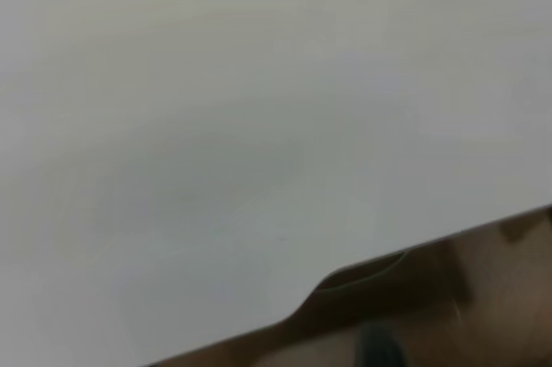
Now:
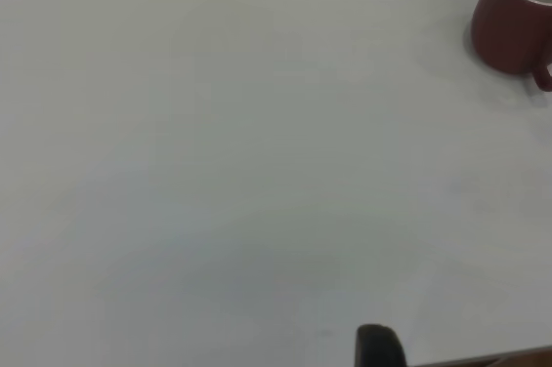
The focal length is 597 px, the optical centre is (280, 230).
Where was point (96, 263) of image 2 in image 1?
[24, 199]
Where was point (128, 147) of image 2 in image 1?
[33, 63]
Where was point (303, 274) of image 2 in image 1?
[249, 181]
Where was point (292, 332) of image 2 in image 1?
[246, 243]
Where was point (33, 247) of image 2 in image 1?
out of view
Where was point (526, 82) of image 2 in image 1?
out of view
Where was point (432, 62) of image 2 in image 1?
out of view
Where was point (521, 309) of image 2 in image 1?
[474, 186]
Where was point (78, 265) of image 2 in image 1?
[5, 204]
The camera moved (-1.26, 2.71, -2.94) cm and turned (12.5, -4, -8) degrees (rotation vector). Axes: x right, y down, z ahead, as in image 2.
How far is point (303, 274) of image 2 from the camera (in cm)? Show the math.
In image 1: (249, 181)
Lens distortion: small
Without the rotation = (249, 181) rotated by (-12.5, 4, 8) degrees = (289, 311)
Shift in y = 311 - 274 = 37 px
Pixels from centre = 311 - 230 = 81 px
Depth = (focal length × move down - pixels from centre × move ahead) / shift = (597 × 2.71 - 81 × (-2.94)) / 37 = (1617.87 - (-238.14)) / 37 = 1856.01 / 37 = 50.2 cm
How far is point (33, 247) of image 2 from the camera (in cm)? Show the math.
In image 1: out of view, so can't triangulate
Depth by eye ≈ 52.0 cm
